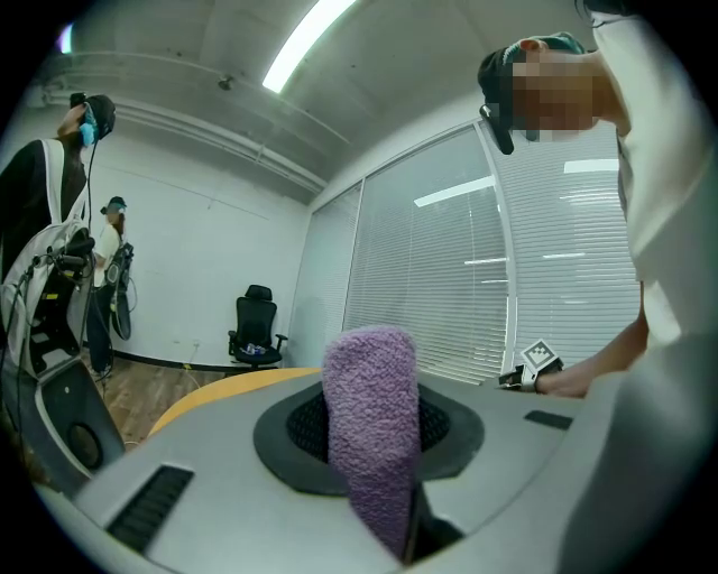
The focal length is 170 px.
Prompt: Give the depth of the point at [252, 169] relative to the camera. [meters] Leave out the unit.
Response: 2.05

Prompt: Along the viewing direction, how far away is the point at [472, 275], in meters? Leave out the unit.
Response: 0.76

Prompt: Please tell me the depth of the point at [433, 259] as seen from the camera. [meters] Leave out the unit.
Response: 0.93

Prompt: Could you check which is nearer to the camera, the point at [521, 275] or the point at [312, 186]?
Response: point at [521, 275]

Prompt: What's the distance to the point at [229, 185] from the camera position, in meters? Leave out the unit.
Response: 1.83

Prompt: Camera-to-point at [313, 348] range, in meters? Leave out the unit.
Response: 1.61

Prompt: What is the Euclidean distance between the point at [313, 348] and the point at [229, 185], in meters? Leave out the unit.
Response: 2.50

